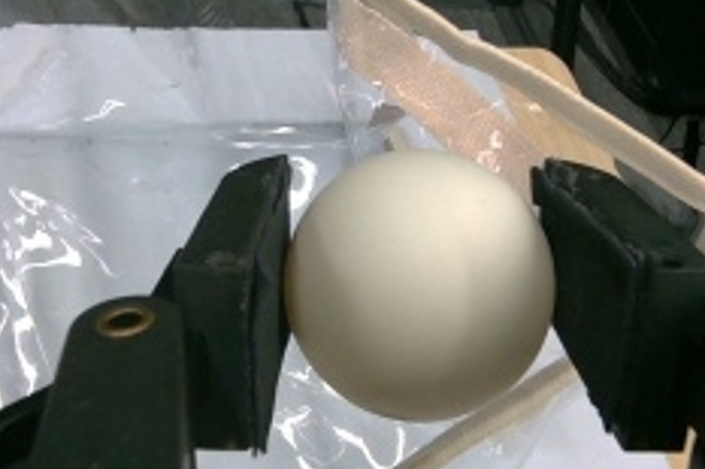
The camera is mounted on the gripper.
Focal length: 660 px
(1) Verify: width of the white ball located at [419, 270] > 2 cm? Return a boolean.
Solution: True
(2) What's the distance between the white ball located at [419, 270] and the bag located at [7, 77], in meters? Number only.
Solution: 0.328
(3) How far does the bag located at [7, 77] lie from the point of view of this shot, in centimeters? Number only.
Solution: 34.2
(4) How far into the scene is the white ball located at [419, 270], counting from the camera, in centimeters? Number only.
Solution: 8.3
